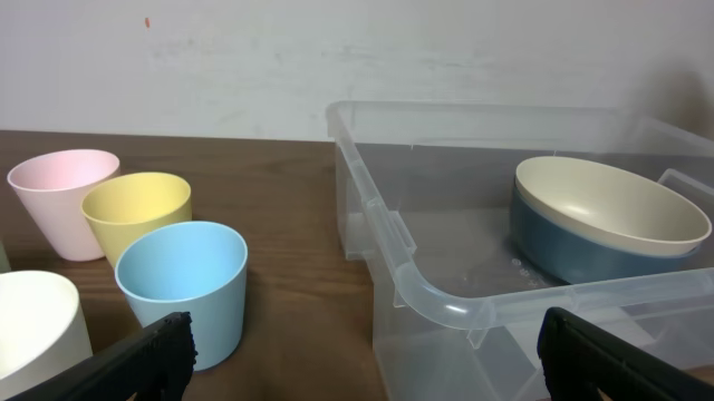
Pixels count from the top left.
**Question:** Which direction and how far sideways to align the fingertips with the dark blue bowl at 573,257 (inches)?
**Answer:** To line the gripper up with the dark blue bowl at 573,257, it needs to move 7.9in right.

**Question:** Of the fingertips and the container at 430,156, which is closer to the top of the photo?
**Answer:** The container at 430,156 is nearer the top of the photo than the fingertips.

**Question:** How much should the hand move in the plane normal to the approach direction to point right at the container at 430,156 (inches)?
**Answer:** To center the container at 430,156 on the tool axis, the gripper moves 3.2in right and 2.5in down.

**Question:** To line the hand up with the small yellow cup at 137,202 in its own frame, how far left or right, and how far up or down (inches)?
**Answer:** Aligning the claw with the small yellow cup at 137,202 in the gripper frame takes 7.6in left and 2.6in down.

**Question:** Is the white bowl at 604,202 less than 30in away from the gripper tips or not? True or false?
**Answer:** true

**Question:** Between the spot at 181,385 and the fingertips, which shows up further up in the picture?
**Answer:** The fingertips are further up in the picture.

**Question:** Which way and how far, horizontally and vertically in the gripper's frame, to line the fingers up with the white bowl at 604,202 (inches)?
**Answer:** The in-plane displacement from the gripper axis to the white bowl at 604,202 amounts to 11.1in right and 4.4in down.

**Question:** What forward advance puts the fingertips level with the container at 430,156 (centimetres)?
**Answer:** Measured along the approach axis, the fingertips are short of the container at 430,156 by 32.6cm.

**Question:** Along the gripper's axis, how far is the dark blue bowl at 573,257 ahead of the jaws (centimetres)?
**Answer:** Moving straight along its axis, the tool tip reaches the level of the dark blue bowl at 573,257 after 21.0cm.

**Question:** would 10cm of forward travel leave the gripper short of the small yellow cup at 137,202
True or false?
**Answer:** true

